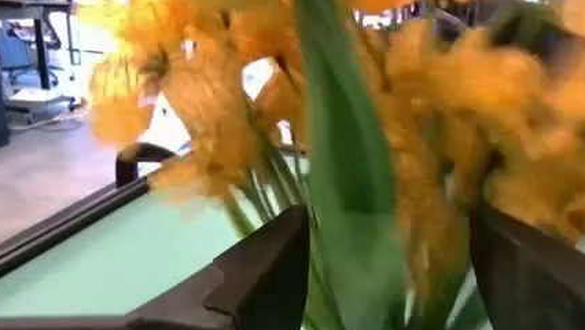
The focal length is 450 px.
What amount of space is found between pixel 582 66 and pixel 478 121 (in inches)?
1.07

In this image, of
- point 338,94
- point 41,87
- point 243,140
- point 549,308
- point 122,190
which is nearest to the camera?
point 549,308

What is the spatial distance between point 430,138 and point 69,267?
0.46 meters

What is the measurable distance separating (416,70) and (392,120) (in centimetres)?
1.4

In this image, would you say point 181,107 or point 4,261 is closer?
point 181,107

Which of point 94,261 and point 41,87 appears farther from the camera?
point 41,87

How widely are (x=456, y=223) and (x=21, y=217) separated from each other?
107.98 inches

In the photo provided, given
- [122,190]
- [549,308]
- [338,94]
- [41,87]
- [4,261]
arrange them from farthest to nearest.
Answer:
1. [41,87]
2. [122,190]
3. [4,261]
4. [338,94]
5. [549,308]

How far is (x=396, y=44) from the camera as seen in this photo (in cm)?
10.9

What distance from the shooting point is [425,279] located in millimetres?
117

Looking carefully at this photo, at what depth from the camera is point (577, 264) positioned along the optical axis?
2.68 inches

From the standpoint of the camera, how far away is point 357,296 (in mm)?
111

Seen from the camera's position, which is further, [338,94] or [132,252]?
[132,252]

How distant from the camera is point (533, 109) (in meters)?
0.10

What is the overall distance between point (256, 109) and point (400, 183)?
42mm

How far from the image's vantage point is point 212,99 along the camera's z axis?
118 mm

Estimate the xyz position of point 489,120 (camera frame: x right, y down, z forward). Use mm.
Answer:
(48, -11, 103)

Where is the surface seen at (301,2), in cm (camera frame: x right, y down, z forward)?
(0.2, -3.5, 9.5)

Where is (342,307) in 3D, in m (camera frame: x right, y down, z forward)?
(0.013, 0.036, 0.113)

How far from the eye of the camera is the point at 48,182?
2880 millimetres

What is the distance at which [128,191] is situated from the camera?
2.088ft

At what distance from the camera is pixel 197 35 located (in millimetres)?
114
